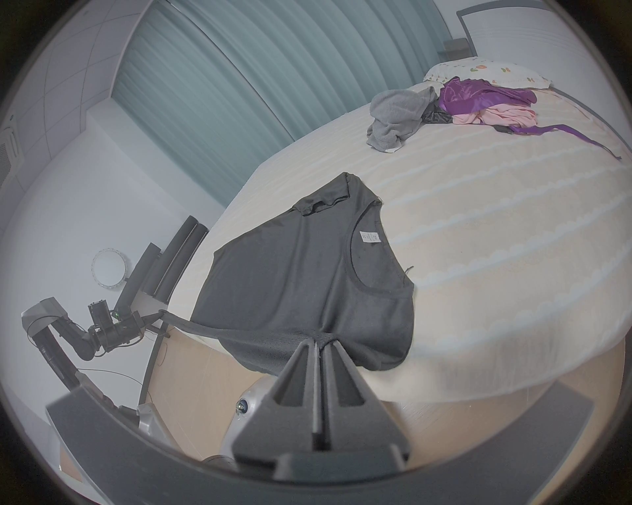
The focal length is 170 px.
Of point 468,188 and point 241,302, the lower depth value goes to point 468,188.
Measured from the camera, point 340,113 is 122.8 cm away.
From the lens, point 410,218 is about 24.6 cm away.
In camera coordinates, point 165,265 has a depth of 169.3 cm.
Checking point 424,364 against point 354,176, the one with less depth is point 424,364.
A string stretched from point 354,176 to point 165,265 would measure 238.6 cm.
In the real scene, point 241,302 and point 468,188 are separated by 48.5 cm, point to point.
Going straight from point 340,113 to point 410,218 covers 151.9 cm.
